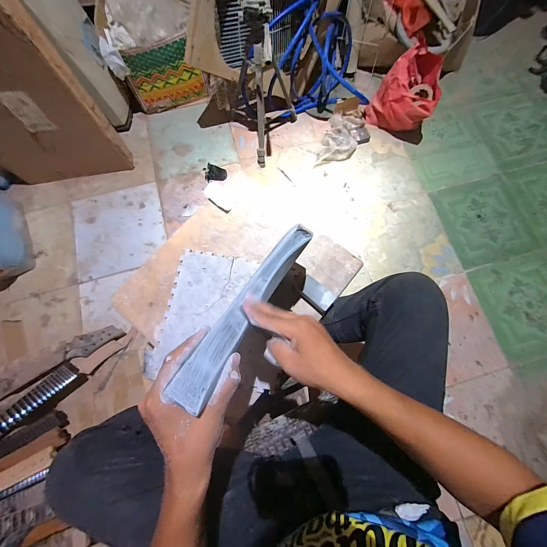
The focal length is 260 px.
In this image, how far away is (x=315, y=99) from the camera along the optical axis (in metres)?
1.262

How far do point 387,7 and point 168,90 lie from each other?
1023mm

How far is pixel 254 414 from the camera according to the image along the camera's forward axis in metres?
0.930

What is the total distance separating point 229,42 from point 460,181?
1.135 metres

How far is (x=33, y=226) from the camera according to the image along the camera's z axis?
111.2 centimetres

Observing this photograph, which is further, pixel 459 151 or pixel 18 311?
pixel 459 151

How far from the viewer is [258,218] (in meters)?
0.710

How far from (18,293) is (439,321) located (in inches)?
58.06

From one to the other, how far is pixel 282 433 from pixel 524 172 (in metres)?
1.514

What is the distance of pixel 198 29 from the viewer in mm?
874

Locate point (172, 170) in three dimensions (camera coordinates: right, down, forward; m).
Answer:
(-0.472, -0.485, 1.201)

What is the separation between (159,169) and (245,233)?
0.773 meters

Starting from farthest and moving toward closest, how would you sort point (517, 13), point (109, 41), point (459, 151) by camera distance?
point (517, 13)
point (459, 151)
point (109, 41)

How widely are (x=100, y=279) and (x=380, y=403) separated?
116.8 centimetres

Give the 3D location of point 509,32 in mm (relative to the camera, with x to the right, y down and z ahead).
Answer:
(1285, -1316, 1393)

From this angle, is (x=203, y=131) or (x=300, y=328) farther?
(x=203, y=131)

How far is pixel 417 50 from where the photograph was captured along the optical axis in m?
1.000

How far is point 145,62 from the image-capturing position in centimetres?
105.3

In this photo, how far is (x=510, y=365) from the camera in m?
0.978

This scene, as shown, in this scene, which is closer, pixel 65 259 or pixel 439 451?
pixel 439 451

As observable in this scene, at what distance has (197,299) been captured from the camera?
64.5 cm

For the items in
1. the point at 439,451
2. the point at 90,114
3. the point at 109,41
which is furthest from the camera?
the point at 109,41

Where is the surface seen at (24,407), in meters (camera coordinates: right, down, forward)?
(-0.860, 0.464, 0.885)
